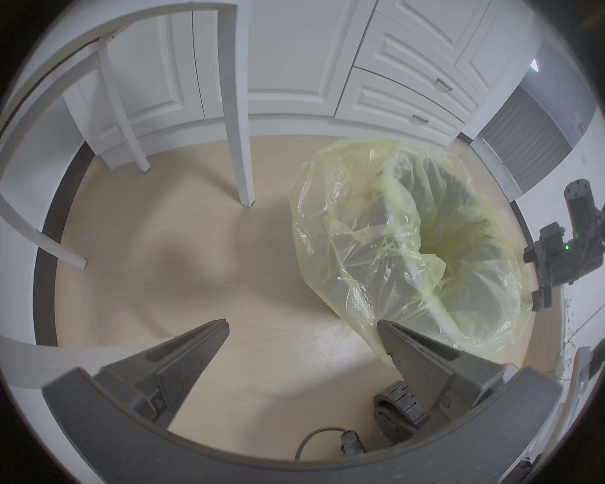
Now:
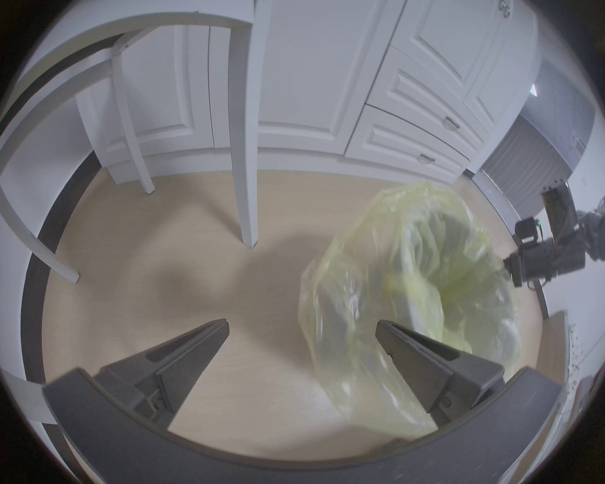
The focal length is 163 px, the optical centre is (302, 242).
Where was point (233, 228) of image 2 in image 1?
[230, 192]
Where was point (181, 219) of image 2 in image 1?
[179, 190]
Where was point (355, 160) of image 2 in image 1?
[346, 121]
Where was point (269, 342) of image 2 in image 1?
[271, 292]
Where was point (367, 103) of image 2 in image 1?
[354, 65]
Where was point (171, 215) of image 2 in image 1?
[170, 187]
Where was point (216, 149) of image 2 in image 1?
[207, 120]
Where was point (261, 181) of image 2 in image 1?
[253, 147]
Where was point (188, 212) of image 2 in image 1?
[186, 182]
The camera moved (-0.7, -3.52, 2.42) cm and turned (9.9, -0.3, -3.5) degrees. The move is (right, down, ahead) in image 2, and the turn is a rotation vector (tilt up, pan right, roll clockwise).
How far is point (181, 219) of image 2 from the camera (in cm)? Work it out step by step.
Same point in image 1: (179, 190)
Lens distortion: too large to triangulate
Depth by eye ≈ 34.6 cm
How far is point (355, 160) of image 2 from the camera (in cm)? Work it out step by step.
Same point in image 1: (346, 121)
Lens distortion: too large to triangulate
Depth by eye ≈ 53.3 cm
